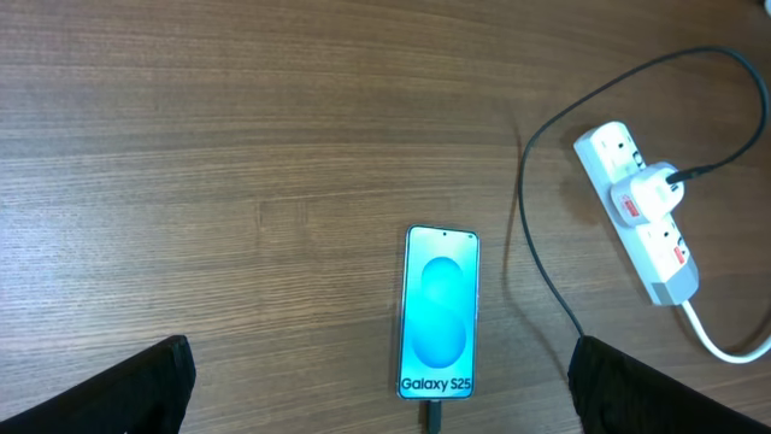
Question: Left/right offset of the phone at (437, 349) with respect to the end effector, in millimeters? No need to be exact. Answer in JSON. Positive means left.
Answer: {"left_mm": -44}

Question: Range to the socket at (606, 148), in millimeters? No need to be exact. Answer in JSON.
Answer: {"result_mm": 409}

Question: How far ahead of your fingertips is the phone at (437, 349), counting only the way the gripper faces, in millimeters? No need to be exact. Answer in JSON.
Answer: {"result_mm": 181}

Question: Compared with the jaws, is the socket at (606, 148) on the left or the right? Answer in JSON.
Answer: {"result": "right"}

